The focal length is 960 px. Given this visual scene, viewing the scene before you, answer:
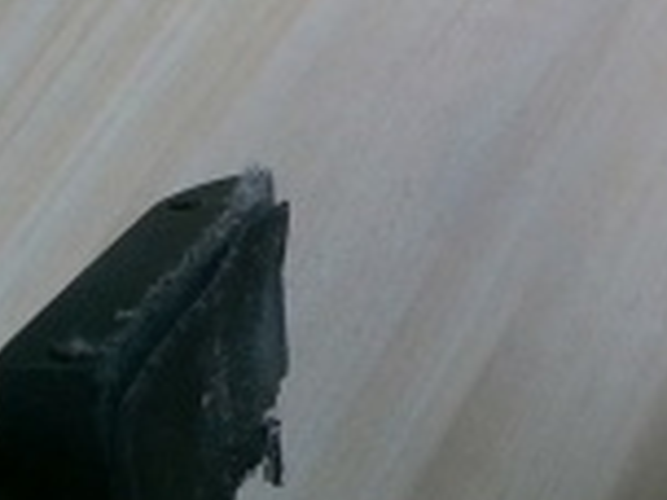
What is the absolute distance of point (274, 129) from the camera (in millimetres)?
162

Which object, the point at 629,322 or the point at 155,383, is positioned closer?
the point at 155,383

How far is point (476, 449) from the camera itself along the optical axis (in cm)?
13.9

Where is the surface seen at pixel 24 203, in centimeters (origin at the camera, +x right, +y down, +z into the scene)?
(-4.8, -0.8, 16.8)

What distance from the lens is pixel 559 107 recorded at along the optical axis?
0.153 metres

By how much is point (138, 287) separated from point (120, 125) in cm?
9.6

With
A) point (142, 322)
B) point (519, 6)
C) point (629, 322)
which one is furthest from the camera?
point (519, 6)

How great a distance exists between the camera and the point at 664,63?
151 mm

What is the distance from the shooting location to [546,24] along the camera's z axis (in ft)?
0.518

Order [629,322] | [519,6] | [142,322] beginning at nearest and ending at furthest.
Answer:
1. [142,322]
2. [629,322]
3. [519,6]

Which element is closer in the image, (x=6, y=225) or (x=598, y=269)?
(x=598, y=269)

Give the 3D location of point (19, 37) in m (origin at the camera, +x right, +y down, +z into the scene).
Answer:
(-0.053, -0.037, 0.178)

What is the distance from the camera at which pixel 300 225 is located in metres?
0.156

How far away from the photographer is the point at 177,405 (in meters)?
0.077

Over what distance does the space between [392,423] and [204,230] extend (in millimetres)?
66

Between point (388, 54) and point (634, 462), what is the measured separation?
7.8 centimetres

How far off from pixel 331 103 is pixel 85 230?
4.4 cm

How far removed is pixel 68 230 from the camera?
0.164m

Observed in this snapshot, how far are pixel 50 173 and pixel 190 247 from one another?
9.3 cm

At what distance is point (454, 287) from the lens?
0.482 feet

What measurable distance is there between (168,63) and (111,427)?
111 millimetres

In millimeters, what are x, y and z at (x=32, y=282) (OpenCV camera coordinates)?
(-45, 5, 162)

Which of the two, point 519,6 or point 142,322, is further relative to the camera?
point 519,6
